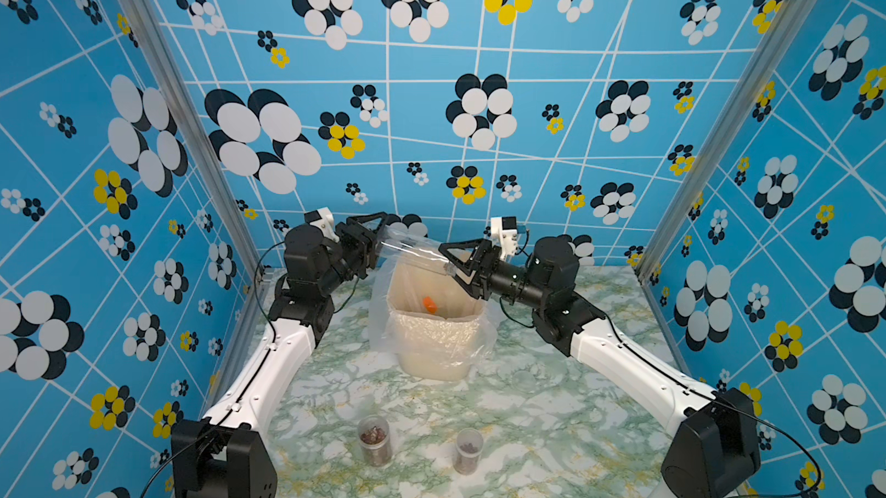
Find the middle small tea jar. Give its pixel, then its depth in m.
(468, 451), 0.770 m
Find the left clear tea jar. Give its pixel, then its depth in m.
(374, 430), 0.843 m
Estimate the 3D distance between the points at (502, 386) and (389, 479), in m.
0.342
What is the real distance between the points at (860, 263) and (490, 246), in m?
0.589
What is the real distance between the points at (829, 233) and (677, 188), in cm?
39.3
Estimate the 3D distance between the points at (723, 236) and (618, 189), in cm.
26.4
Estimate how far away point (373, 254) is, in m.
0.709
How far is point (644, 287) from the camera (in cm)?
125.1
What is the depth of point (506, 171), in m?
1.026
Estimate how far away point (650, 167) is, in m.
1.004
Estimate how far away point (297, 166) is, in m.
1.001
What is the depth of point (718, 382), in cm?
95.6
